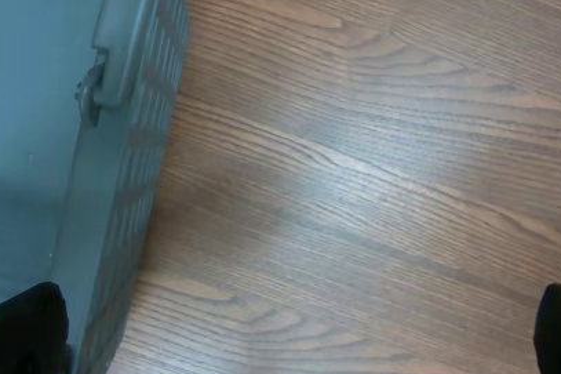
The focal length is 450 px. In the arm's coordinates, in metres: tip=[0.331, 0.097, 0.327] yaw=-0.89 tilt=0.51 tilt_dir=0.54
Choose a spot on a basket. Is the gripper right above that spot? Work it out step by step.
Basket: at (21, 13)
Spot straight below the gripper: (263, 201)
Error right in the picture ~ -0.224 m
Error up in the picture ~ 0.168 m
Picture right, in the arm's axes = (cos(yaw), sin(yaw)) = (cos(-0.89), sin(-0.89)) = (0.629, -0.777)
Picture up, in the arm's axes = (-sin(yaw), cos(yaw)) = (0.777, 0.629)
Move = error right * picture right + error up * picture up = -0.224 * (0.629, -0.777) + 0.168 * (0.777, 0.629) = (-0.010, 0.280) m
New position = tip + move = (0.331, 0.097) + (-0.010, 0.280) = (0.321, 0.377) m
Length of the move = sqrt((-0.010)**2 + 0.280**2) = 0.280 m
Lined up (within 0.02 m)? 0.280 >= 0.02, so no
